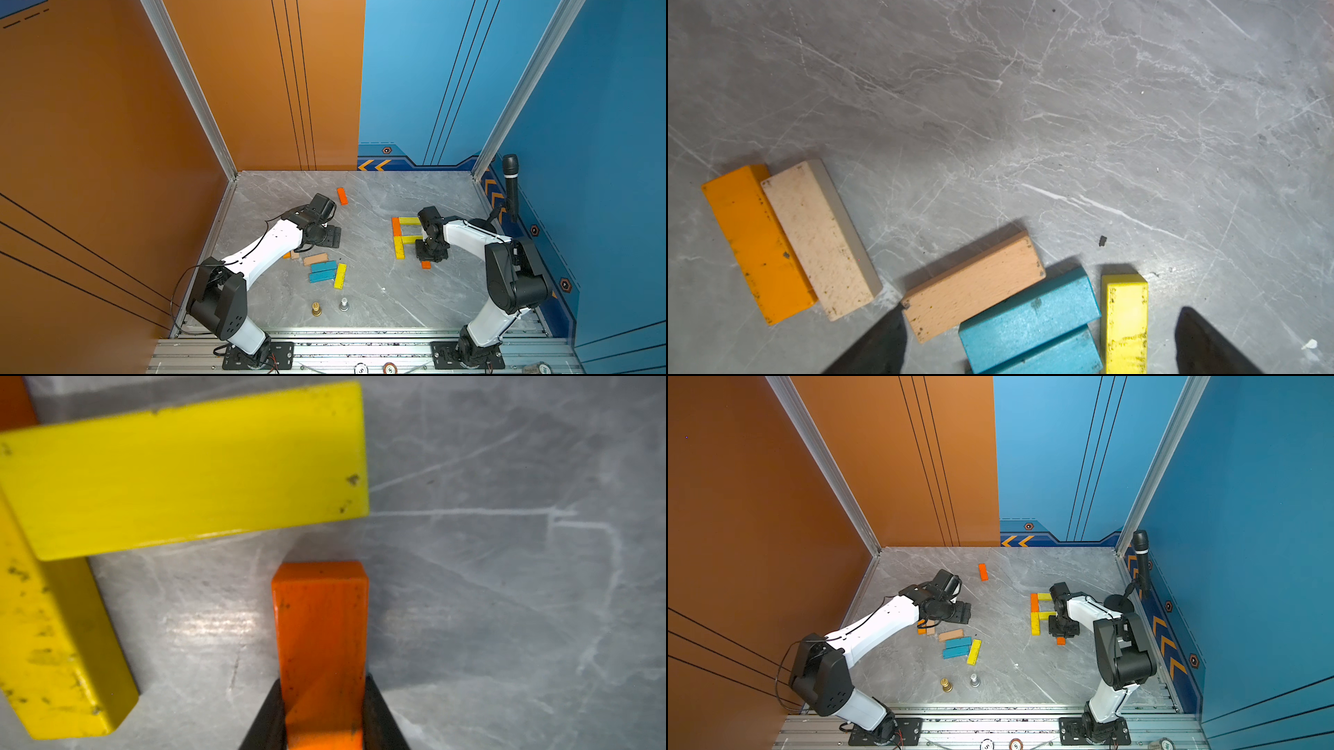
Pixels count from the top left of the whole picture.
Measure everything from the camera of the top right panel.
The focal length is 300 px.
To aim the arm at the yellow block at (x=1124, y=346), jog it 5.5 centimeters to the right and 11.1 centimeters down.
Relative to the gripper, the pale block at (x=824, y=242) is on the left.
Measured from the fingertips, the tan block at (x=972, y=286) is 10.7 centimeters away.
